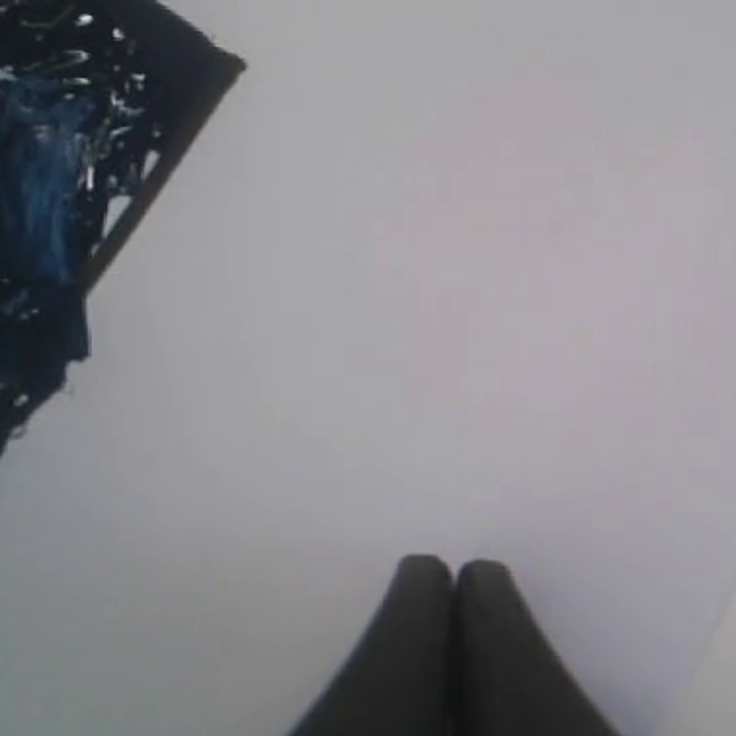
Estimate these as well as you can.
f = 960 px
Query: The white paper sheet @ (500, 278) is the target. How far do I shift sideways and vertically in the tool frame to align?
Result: 0.006 meters to the right / 0.043 meters up
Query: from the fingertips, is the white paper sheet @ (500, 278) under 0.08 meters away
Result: Yes
